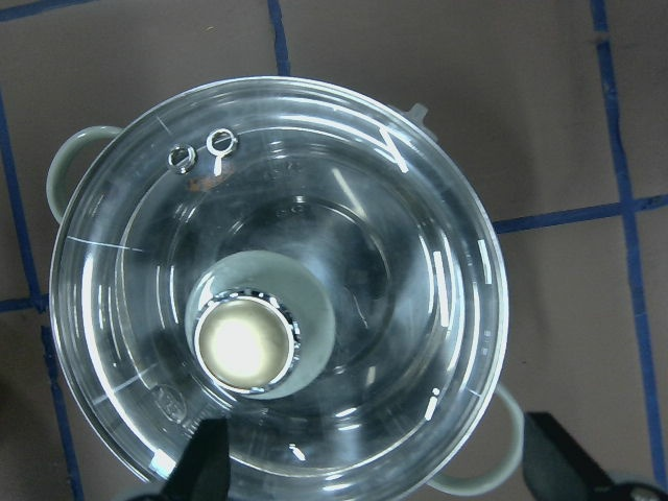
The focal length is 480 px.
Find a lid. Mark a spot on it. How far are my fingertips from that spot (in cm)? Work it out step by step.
Where the fingertips would meet: pixel (372, 428), depth ≈ 16.0 cm
Lid: pixel (277, 223), depth ≈ 33.7 cm
Ahead = object depth - fingertip depth = 33.7 - 16.0 = 17.7 cm
Right of the fingertips ≈ -5.5 cm
Down from the fingertips ≈ -7.6 cm
Total distance = sqrt(ahead^2 + right^2 + down^2) = sqrt(17.7^2 + (-5.5)^2 + (-7.6)^2) = 20.0 cm
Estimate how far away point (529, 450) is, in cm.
14.2
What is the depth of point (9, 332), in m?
0.41
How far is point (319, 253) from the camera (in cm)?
34.2
